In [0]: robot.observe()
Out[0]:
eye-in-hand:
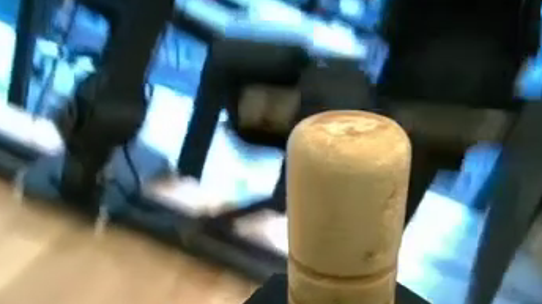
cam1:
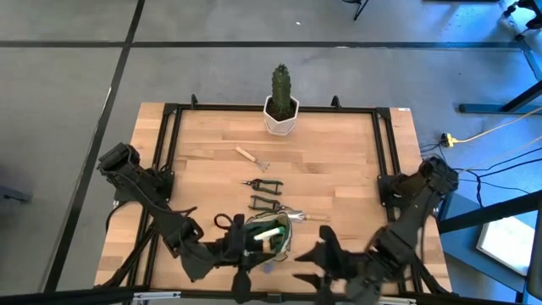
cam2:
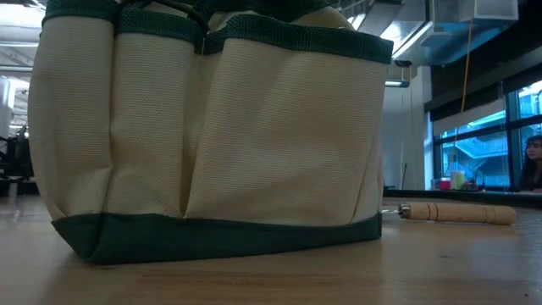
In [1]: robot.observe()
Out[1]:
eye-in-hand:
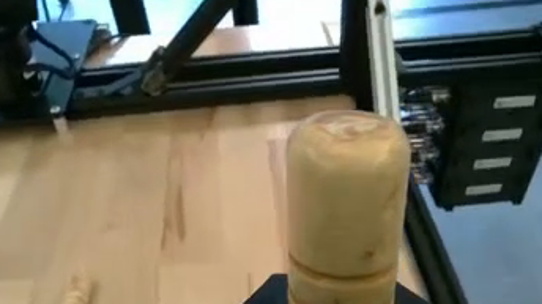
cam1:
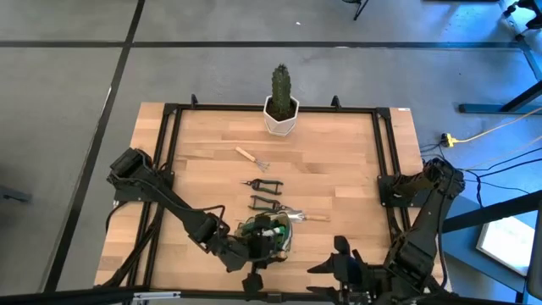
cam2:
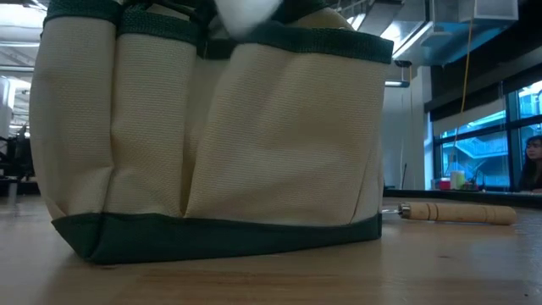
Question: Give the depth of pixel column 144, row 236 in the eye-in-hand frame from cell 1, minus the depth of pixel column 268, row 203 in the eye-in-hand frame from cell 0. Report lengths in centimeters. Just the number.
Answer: -17.5

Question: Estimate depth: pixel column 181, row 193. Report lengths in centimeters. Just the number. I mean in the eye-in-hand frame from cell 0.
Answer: 72.7

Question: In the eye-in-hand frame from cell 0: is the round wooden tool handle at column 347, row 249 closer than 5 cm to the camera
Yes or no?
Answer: no

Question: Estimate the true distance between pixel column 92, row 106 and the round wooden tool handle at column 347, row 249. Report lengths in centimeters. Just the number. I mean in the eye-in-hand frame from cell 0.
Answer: 54.5

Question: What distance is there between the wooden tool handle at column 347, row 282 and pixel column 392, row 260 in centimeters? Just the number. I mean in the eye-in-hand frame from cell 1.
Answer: 0.8

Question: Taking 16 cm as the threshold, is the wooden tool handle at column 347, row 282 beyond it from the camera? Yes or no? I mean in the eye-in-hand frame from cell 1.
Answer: no

